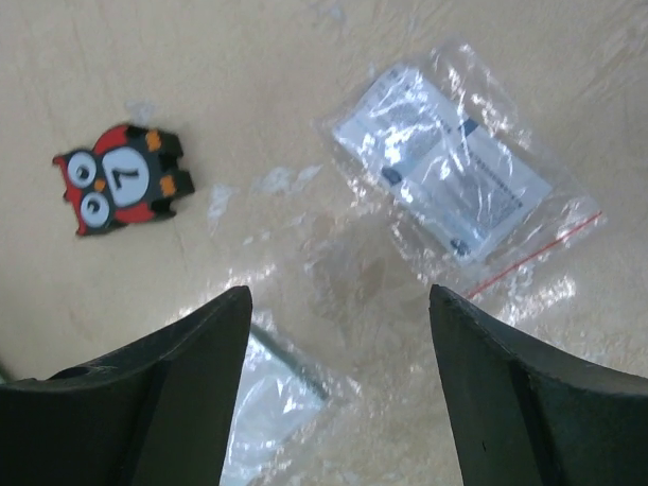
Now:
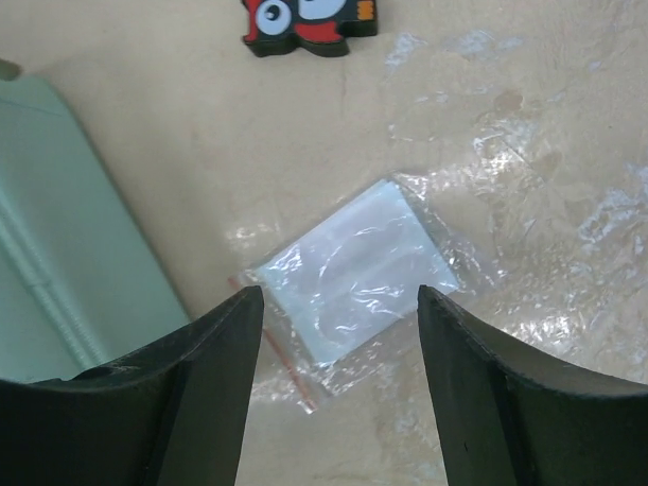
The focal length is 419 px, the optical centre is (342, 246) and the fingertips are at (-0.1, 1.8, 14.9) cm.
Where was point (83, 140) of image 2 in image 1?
out of view
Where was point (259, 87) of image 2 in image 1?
[111, 261]
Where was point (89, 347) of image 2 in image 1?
out of view
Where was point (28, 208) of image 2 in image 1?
out of view
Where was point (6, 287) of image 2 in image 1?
out of view
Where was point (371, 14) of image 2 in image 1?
[173, 187]
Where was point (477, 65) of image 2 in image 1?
[287, 198]
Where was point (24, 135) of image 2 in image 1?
out of view
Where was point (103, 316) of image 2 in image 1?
out of view
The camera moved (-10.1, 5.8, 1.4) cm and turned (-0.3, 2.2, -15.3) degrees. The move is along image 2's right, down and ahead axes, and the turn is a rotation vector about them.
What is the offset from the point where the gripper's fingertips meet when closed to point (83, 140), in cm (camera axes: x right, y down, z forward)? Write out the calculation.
Match in image 1: out of view, so can't triangulate
Depth ≈ 23.3 cm
Right of the camera ≈ -14.6 cm
Down from the camera ≈ -6.0 cm
Offset = (right, down, depth) - fingertips = (-14.6, -6.0, 23.3) - (-0.1, 1.8, 14.9) = (-14.5, -7.8, 8.4) cm
Would the fingertips close on that exact spot? no
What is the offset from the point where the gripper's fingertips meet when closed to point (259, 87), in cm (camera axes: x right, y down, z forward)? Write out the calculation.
Match in image 1: (111, 261)
Lens distortion: small
Corrected for the turn = (111, 261) rotated by (0.3, -2.2, 15.3) degrees = (94, 194)
Shift in x = 94 - 259 = -165 px
Pixels from centre = 94 - 342 = -248 px
Depth = (focal length × move right - pixels from centre × move ahead) / shift = (419 × (-10.1) - (-248) × 1.4) / (-165) = (-4231.9 - (-347.2)) / (-165) = -3884.7 / (-165) = 23.5 cm
Right of the camera = (x - centre x) × depth / focal length = (259 - 342) × 23.5 / 419 = -4.7 cm
Down from the camera = (y - centre y) × depth / focal length = (87 - 246) × 23.5 / 419 = -8.9 cm
Offset = (right, down, depth) - fingertips = (-4.7, -8.9, 23.5) - (-0.1, 1.8, 14.9) = (-4.6, -10.7, 8.6) cm
Would the fingertips close on that exact spot? no
